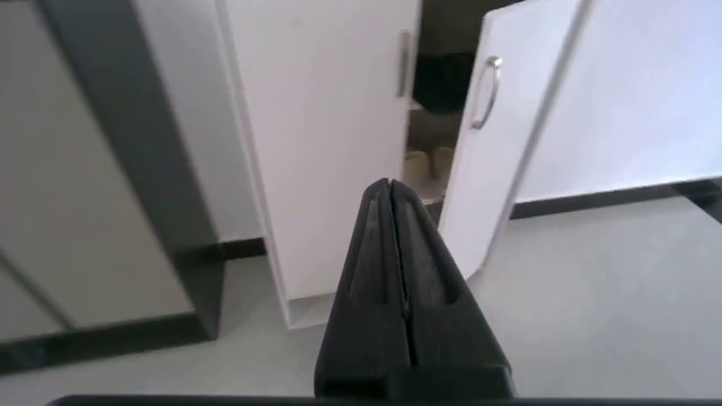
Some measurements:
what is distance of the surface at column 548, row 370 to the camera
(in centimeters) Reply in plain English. The surface at column 548, row 370 lies at roughly 86.0 cm from the camera.
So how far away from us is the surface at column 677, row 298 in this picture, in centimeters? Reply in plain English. The estimated depth of the surface at column 677, row 298 from the camera is 100.7 cm.
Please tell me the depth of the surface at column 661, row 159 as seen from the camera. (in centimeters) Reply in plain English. The distance from the camera to the surface at column 661, row 159 is 118.5 cm.
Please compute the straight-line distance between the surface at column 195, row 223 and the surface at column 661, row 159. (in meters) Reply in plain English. The direct distance between the surface at column 195, row 223 and the surface at column 661, row 159 works out to 1.419 m.
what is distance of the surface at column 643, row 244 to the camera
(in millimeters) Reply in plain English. In this image, the depth of the surface at column 643, row 244 is roughly 1129 mm.
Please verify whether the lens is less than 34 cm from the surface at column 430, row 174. No
